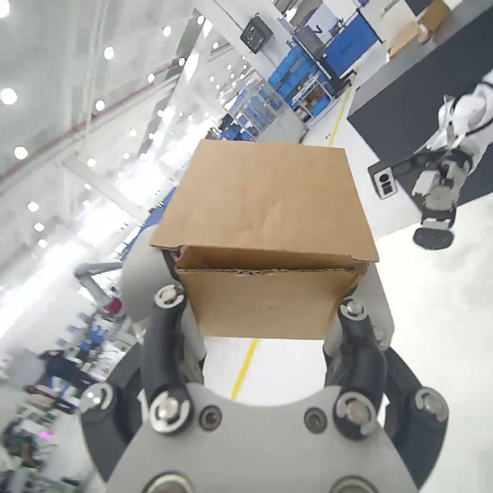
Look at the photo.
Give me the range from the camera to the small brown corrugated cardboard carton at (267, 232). Its depth is about 94 millimeters.
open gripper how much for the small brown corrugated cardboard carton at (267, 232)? 84 millimeters, roughly.
